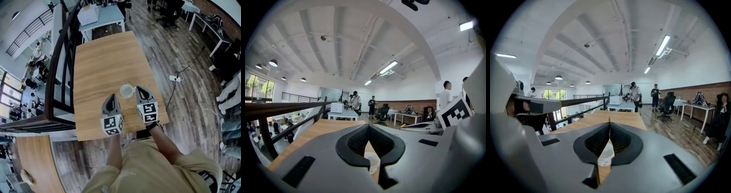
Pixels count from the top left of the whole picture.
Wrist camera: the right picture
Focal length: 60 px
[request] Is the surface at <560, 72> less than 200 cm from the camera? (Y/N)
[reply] N.
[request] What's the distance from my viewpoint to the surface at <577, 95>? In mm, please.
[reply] 7173
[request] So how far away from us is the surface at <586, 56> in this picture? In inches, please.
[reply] 122.3
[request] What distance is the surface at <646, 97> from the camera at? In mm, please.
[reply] 4868
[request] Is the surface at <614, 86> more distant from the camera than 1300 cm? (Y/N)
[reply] N.
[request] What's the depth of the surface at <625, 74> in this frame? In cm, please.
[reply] 542.1
